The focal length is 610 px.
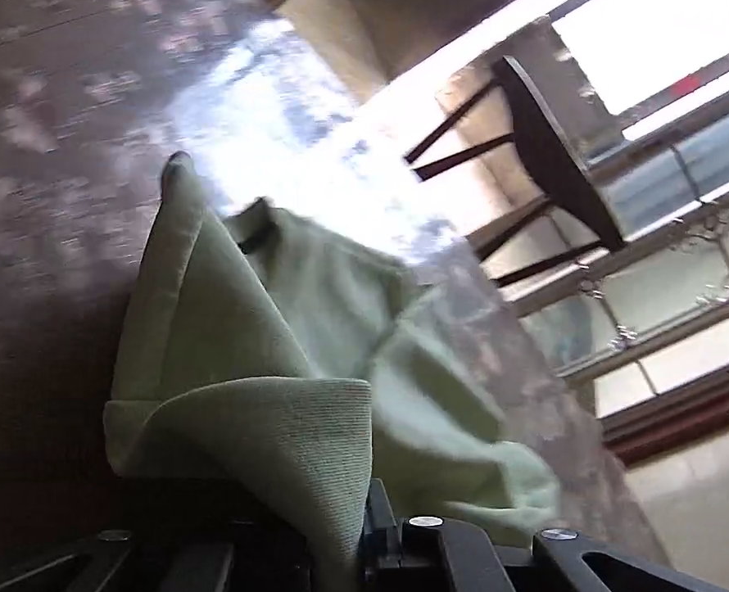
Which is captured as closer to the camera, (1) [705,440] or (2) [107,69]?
(2) [107,69]

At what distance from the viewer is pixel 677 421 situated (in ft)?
8.498

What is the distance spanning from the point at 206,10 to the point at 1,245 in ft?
1.116

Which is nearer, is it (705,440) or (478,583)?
(478,583)

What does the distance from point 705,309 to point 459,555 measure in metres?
2.752

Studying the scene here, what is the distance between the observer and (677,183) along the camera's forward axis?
2.232 m

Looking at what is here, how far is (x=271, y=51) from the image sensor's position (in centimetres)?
55.3

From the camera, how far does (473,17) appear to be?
3106mm

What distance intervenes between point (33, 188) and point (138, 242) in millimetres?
66

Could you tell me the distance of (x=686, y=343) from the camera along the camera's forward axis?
8.380 feet

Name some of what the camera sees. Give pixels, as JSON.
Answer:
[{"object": "green garment", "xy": [250, 368]}]

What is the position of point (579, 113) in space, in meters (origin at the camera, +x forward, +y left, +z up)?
(3.212, -1.205, 1.040)

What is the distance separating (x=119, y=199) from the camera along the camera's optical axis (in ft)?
1.047

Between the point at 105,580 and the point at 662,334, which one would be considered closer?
the point at 105,580

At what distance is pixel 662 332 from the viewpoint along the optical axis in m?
2.514

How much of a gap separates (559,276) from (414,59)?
5.033 ft

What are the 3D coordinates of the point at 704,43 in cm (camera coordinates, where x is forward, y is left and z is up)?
(274.1, -182.3, 138.8)

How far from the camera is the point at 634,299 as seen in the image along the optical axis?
2.531 metres
